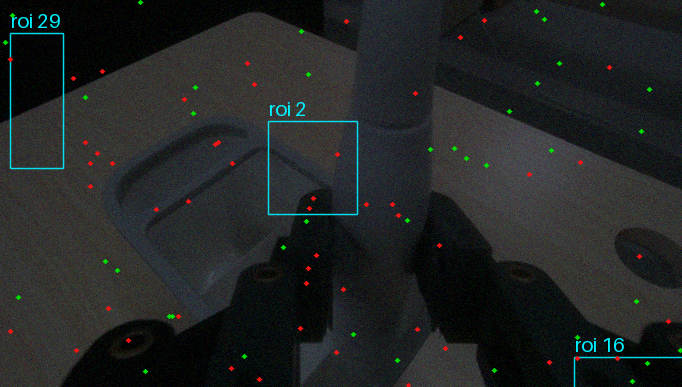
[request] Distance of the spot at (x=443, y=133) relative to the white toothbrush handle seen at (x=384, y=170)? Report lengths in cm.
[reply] ~28.5 cm
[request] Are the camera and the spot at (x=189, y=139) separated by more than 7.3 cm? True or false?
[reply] true
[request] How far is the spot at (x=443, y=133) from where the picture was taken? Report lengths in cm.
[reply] That's 34.4 cm.
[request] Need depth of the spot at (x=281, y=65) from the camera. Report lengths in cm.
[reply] Looks like 42.3 cm.
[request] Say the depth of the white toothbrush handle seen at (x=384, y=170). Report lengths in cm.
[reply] Roughly 7.9 cm.
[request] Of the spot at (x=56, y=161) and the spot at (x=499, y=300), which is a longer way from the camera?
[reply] It's the spot at (x=56, y=161).
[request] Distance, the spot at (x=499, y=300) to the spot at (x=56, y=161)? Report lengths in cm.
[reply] 39.7 cm or so.
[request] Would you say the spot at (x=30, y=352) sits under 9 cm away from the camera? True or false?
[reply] false
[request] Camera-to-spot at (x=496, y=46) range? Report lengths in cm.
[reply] Around 168.5 cm.
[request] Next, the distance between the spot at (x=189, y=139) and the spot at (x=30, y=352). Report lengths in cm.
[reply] 17.9 cm or so.
